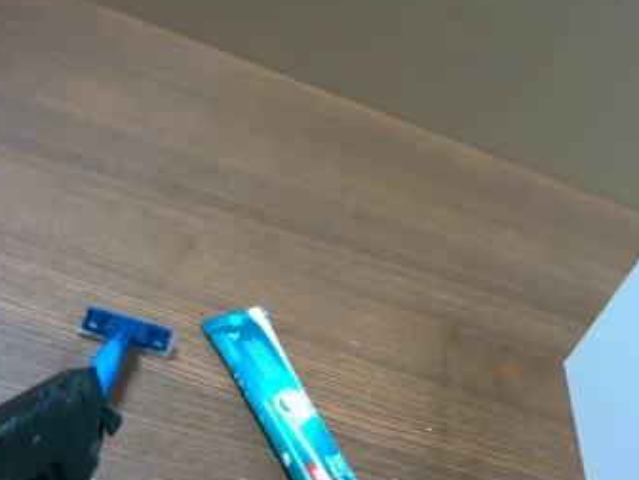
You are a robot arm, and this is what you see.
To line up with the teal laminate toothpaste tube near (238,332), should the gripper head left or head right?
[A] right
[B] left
[B] left

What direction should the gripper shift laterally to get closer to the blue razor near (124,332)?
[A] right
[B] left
[B] left

